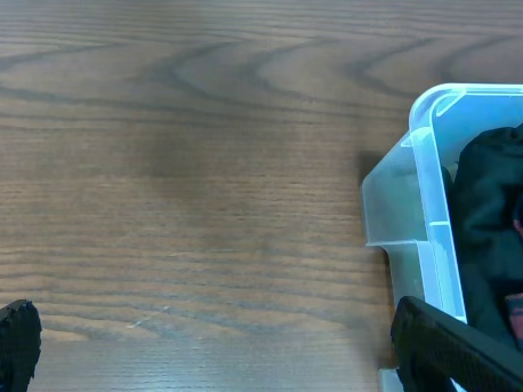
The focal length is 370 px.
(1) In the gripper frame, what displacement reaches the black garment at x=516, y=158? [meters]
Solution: Move 0.217 meters right, 0.023 meters down and 0.170 meters forward.
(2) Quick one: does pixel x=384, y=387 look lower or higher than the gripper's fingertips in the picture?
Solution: In the picture, pixel x=384, y=387 appears lower than the gripper's fingertips.
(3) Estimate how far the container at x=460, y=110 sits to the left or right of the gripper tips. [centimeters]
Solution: For the container at x=460, y=110: 16.4 centimeters right.
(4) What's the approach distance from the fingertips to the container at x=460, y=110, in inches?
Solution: 6.5 inches.
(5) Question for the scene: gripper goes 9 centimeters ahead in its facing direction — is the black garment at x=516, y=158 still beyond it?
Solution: yes
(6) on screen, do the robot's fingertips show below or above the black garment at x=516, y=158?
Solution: The robot's fingertips appear below the black garment at x=516, y=158 in the image.
